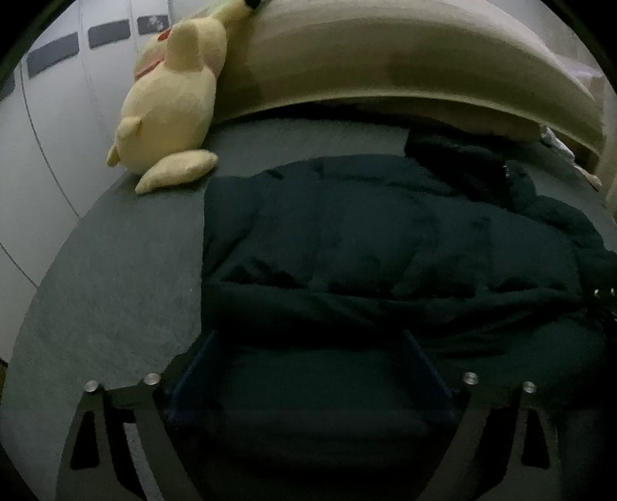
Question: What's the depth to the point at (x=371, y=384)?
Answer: around 100mm

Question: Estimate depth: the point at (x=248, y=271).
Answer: around 120mm

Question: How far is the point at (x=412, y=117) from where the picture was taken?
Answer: around 377mm

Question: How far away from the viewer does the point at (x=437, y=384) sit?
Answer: around 69mm

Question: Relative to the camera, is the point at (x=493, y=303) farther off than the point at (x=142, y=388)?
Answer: yes

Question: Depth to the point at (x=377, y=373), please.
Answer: around 106mm

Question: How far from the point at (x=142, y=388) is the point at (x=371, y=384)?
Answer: around 98mm

